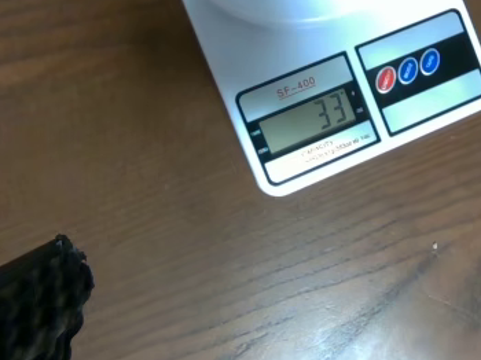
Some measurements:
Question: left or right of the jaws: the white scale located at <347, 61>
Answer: Right, judging by the image.

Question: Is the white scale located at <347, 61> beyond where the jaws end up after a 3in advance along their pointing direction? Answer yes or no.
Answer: yes

